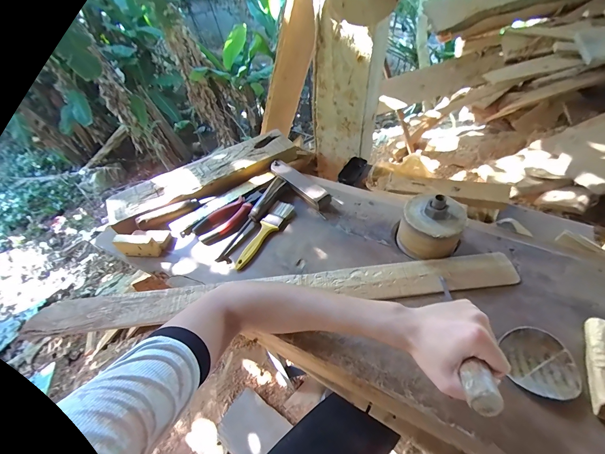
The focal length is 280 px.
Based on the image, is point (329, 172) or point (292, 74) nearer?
point (292, 74)

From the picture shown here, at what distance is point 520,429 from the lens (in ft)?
1.091

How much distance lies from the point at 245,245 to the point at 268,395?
0.772m

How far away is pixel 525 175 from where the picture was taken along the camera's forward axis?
4.495 ft

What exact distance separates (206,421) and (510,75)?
2318 millimetres

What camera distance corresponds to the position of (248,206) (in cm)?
62.0

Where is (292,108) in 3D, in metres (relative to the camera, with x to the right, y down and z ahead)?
(-0.038, -0.435, 1.019)

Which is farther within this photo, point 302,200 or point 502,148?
point 502,148

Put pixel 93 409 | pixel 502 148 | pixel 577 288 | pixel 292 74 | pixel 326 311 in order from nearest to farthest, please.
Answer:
1. pixel 93 409
2. pixel 326 311
3. pixel 577 288
4. pixel 292 74
5. pixel 502 148

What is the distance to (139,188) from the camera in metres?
0.685

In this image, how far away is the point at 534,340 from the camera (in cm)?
39.3

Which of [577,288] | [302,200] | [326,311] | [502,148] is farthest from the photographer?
[502,148]

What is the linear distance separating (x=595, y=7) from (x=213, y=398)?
2.822 metres

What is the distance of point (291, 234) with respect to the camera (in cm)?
57.3

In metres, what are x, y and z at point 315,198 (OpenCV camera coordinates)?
(0.027, -0.060, 0.598)

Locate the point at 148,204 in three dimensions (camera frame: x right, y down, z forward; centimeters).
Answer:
(-35.4, -5.2, 63.9)

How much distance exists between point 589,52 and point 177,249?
2.194 metres

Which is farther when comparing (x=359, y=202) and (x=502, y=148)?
(x=502, y=148)

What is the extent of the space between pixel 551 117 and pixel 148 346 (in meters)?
2.371

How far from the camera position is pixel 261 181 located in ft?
2.222

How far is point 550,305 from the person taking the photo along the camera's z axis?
0.425 metres

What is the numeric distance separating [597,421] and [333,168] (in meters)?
0.810

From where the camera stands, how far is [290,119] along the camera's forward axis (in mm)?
1073
